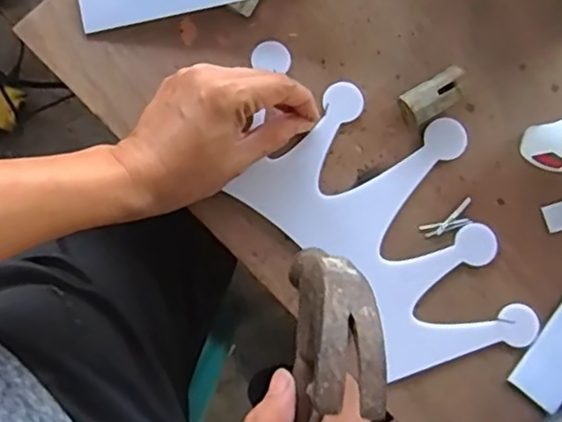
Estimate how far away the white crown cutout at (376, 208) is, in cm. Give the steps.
Edge pixels: (325, 91), (536, 338)
True span ≈ 24.0 cm
Span in the image = sqrt((536 - 325)^2 + (338 - 91)^2) = 325 px
Focal length ≈ 640 px
Distance = focal length * true span / span in the image = 640 * 24.0 / 325 = 47.3 cm
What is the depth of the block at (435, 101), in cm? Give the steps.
Edge pixels: (402, 113), (464, 72)
True span ≈ 5.6 cm
Span in the image = sqrt((464 - 402)^2 + (113 - 72)^2) = 74 px
Distance = focal length * true span / span in the image = 640 * 5.6 / 74 = 48.4 cm
